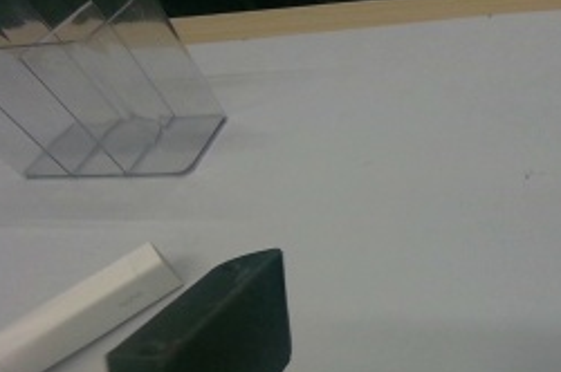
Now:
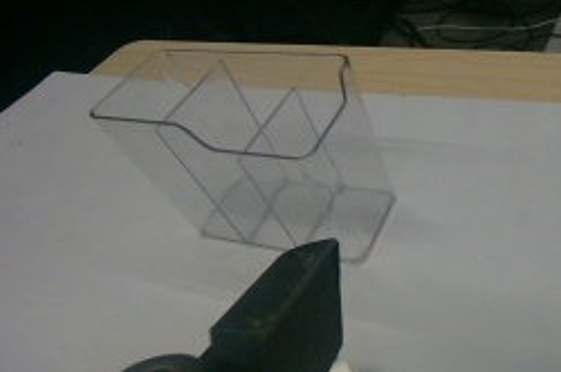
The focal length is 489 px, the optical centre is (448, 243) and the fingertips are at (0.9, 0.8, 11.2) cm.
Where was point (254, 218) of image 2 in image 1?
[82, 155]
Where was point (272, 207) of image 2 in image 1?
[102, 144]
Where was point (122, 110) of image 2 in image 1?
out of view
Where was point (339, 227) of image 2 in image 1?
[167, 150]
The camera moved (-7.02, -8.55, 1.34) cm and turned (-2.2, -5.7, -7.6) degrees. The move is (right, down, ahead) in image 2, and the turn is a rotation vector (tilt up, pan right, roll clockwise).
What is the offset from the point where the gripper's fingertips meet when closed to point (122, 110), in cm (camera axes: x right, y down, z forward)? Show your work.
In image 1: out of view, so can't triangulate
Depth by eye ≈ 26.6 cm
Right of the camera ≈ -18.0 cm
Down from the camera ≈ -7.3 cm
From the fingertips = (right, down, depth) − fingertips = (-18.0, -7.3, 26.6) − (0.9, 0.8, 11.2) = (-18.9, -8.1, 15.4) cm
Would the fingertips close on that exact spot? no
